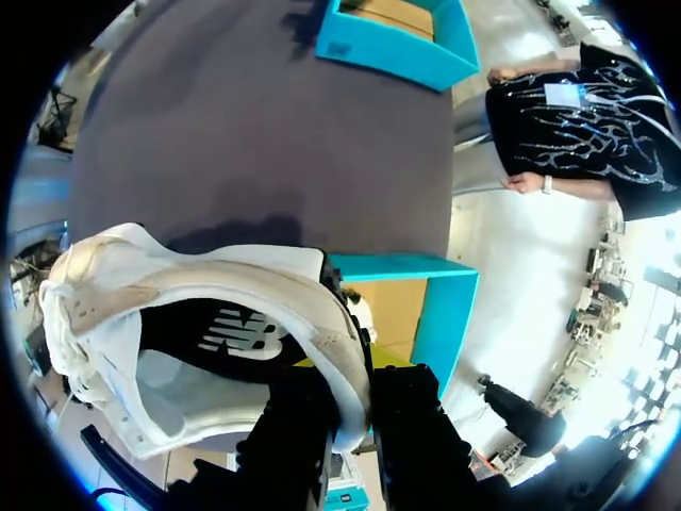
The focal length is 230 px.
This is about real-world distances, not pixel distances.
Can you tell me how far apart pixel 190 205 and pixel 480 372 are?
295.0 centimetres

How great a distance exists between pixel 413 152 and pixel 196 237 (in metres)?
0.448

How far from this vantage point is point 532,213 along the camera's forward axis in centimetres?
180.9

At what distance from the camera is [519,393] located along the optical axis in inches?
123.96

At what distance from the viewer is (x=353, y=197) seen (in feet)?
1.303

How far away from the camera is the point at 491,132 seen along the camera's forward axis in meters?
0.529

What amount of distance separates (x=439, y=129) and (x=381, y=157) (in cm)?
17.5

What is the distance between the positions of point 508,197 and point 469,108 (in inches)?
57.29

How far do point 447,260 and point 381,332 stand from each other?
0.700ft

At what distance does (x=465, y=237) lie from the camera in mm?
1531

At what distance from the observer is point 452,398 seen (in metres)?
2.114

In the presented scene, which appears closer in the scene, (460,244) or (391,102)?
(391,102)

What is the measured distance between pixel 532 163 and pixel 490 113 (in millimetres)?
204

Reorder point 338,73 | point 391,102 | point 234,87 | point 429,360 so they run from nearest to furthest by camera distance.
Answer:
1. point 234,87
2. point 338,73
3. point 391,102
4. point 429,360

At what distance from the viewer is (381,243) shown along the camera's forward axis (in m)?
0.437

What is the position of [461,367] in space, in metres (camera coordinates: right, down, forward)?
(1.100, 1.104, 1.965)

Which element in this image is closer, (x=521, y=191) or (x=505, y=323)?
(x=521, y=191)

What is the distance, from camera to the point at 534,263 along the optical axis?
2.019 meters

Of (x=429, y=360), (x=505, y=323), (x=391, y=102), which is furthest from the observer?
(x=505, y=323)

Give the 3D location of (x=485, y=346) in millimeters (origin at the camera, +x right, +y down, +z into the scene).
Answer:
(1424, 927, 2034)

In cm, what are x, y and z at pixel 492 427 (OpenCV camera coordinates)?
(299.1, 363.0, 320.8)

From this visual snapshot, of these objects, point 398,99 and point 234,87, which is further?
point 398,99

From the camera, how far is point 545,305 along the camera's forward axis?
2412mm
